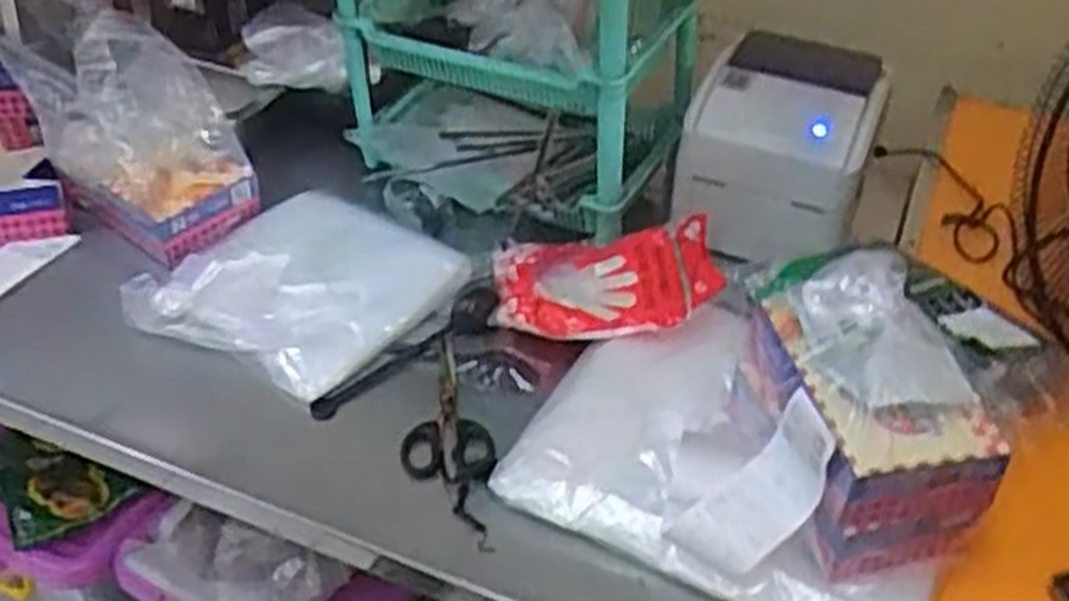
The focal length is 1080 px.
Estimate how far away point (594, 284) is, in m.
0.95
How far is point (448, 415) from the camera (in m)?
0.87
